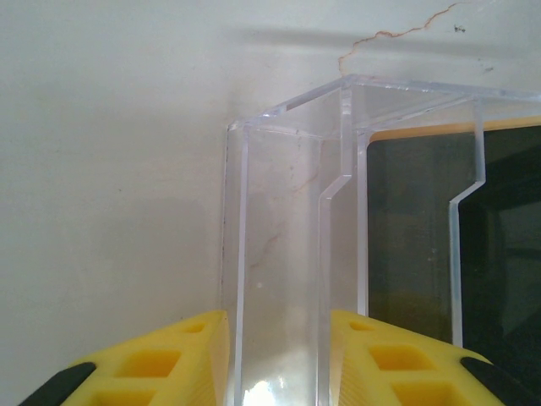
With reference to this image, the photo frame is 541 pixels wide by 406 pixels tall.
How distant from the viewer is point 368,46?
0.442 ft

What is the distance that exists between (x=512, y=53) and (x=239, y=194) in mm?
156

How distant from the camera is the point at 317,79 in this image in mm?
125

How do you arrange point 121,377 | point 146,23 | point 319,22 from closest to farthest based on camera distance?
point 121,377 < point 146,23 < point 319,22

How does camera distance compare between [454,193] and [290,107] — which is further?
[290,107]

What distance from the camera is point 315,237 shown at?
117 mm

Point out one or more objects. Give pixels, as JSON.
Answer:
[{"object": "clear stand", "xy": [278, 220]}]

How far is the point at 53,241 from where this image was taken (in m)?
0.09

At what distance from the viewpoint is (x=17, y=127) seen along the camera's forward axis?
0.09 metres

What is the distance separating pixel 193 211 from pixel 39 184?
0.143 ft

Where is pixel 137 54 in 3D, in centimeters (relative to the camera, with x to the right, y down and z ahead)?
(-4.3, -4.7, 10.5)

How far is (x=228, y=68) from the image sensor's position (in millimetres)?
114

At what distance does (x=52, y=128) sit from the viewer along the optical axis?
0.10 m

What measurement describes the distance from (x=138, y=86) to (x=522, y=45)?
184 millimetres

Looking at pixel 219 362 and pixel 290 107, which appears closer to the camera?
pixel 219 362

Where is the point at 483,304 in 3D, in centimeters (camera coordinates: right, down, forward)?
(5.7, 2.7, 8.8)

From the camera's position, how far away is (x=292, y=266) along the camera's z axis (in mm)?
114

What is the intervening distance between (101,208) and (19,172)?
0.076 ft
